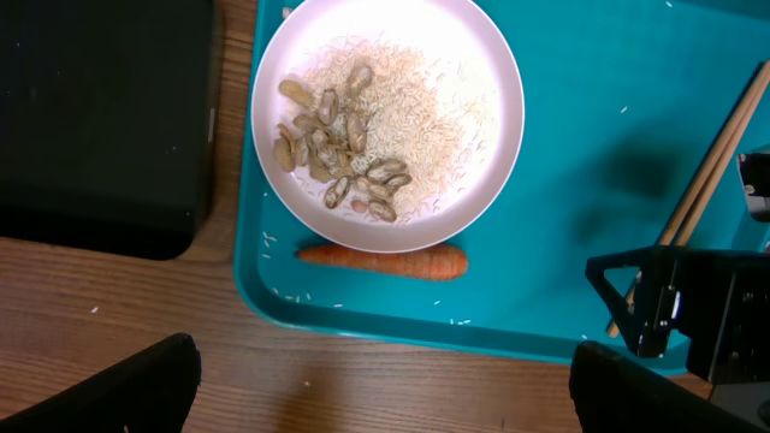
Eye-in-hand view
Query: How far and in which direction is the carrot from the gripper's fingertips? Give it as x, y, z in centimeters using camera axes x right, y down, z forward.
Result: (3.9, 0.1, 19.4)
